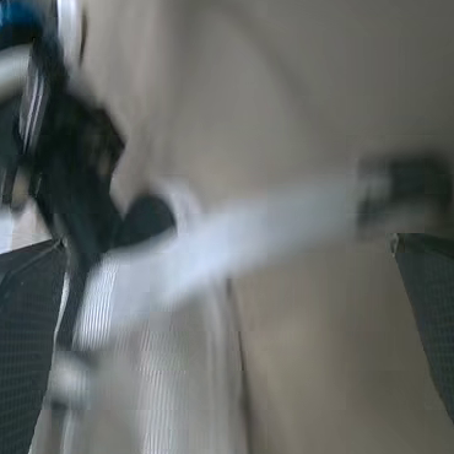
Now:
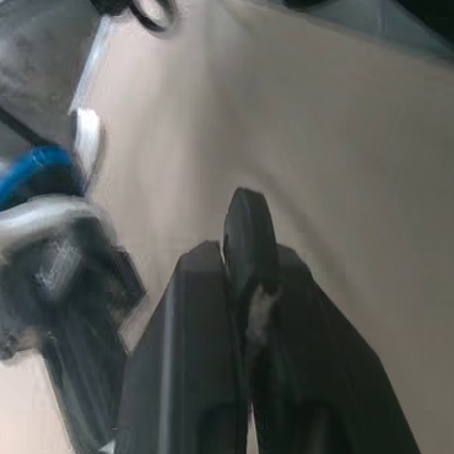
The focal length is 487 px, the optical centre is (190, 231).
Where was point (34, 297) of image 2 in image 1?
[16, 147]
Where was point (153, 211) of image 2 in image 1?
[133, 76]
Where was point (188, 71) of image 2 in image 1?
out of view
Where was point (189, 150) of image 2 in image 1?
[159, 5]
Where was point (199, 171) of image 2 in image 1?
[169, 22]
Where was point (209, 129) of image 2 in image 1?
out of view
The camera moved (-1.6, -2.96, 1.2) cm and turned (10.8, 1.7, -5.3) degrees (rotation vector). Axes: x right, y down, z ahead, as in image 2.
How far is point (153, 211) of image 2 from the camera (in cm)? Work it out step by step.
Match in image 1: (133, 76)
Lens distortion: small
With the camera's turn undone = (133, 76) rotated by (-10.8, -1.7, 5.3) degrees = (131, 167)
Shift in y = 167 − 211 = -44 px
Pixels from centre = 167 − 231 = -64 px
Depth = (focal length × move down − pixels from centre × move ahead) / shift = (487 × (-2.96) − (-64) × 1.2) / (-44) = (-1441.52 − (-76.8)) / (-44) = -1364.72 / (-44) = 31.0 cm
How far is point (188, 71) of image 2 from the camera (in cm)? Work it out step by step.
Match in image 1: out of view, so can't triangulate
Estimated depth ≈ 32.9 cm
